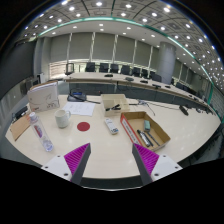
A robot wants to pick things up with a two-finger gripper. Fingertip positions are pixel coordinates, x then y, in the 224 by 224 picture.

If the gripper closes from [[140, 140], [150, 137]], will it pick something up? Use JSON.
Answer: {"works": true}

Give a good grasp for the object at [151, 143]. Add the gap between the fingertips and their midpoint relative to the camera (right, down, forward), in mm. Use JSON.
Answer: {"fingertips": [[140, 139], [148, 137]], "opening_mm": 69, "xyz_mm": [214, 177, 530]}

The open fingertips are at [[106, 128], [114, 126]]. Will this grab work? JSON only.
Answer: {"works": true}

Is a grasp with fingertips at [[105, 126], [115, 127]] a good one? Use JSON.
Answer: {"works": true}

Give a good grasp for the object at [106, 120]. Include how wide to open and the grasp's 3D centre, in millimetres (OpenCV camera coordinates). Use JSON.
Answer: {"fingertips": [[104, 127], [116, 125]], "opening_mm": 89, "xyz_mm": [-15, 103, 588]}

